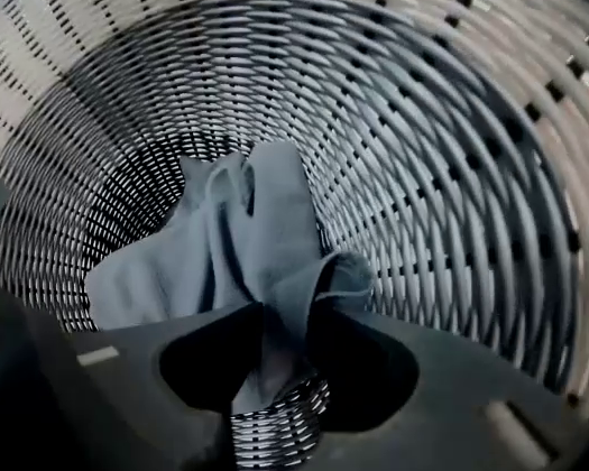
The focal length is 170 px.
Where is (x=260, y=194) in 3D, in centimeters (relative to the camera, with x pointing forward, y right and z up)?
(12.0, -2.5, 3.0)

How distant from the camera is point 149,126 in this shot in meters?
0.14

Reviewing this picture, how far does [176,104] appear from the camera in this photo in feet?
0.45

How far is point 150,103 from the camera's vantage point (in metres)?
0.12

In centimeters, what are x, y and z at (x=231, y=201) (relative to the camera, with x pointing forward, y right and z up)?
(12.5, -4.9, 2.6)

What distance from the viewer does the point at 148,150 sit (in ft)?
0.55

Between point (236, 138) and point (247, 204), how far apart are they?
112 millimetres

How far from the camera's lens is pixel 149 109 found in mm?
128

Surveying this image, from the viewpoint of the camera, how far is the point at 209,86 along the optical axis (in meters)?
0.12

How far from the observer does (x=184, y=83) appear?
115 mm

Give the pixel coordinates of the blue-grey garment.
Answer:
(257, 241)

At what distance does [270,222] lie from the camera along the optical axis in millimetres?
119

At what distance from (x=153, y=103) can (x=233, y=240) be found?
191mm
